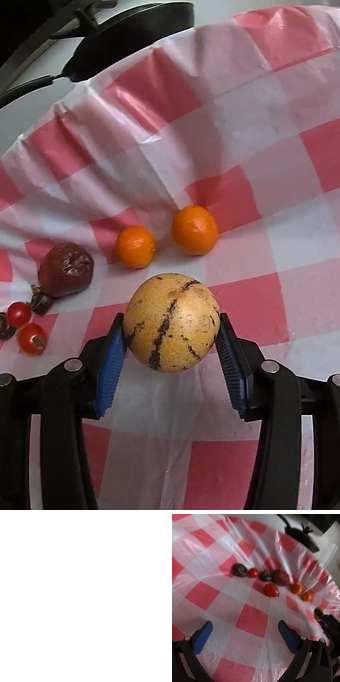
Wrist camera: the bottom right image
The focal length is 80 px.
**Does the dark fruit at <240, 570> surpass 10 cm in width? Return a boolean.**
false

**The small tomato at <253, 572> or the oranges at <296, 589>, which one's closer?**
the small tomato

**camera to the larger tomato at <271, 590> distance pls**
19.0 cm

